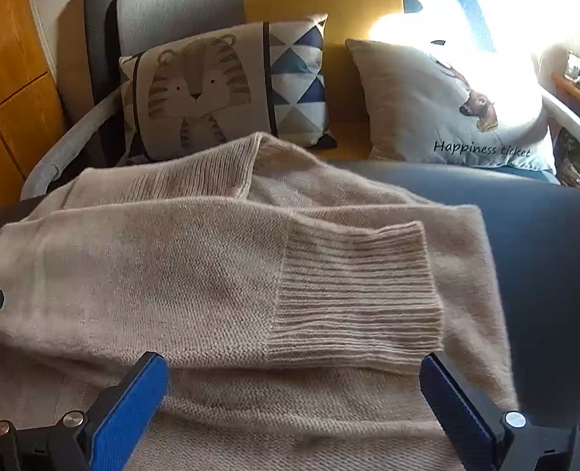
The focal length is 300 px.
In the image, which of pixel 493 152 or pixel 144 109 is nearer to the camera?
pixel 493 152

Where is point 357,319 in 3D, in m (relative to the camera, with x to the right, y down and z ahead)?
(0.033, 0.040, 0.140)

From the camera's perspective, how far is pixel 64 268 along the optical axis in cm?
17.6

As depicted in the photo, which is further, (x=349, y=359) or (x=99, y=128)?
(x=99, y=128)

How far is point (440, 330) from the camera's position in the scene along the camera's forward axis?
13.2 centimetres

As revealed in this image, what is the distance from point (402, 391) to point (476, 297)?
0.071 metres

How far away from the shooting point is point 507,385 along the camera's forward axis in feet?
0.360

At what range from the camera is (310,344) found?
13.3 cm

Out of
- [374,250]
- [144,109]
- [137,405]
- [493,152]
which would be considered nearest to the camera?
[137,405]

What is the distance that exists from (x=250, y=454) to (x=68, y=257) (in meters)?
0.184

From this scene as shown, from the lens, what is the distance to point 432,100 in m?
0.532

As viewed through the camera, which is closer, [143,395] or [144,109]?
[143,395]

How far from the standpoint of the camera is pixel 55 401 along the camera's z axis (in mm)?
124

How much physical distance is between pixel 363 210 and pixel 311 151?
1.625 ft

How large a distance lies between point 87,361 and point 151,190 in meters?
0.141

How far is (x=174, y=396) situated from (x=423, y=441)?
11.9 cm

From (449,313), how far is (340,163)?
0.187 meters

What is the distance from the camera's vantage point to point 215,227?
0.568 feet

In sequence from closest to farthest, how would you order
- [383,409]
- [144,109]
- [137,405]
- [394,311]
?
[137,405] → [383,409] → [394,311] → [144,109]

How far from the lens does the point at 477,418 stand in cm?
6.0

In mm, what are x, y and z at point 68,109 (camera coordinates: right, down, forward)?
(-991, -605, 1019)

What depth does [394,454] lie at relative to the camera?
0.101 metres

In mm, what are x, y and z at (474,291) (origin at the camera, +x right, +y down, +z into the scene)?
(105, 29, 148)
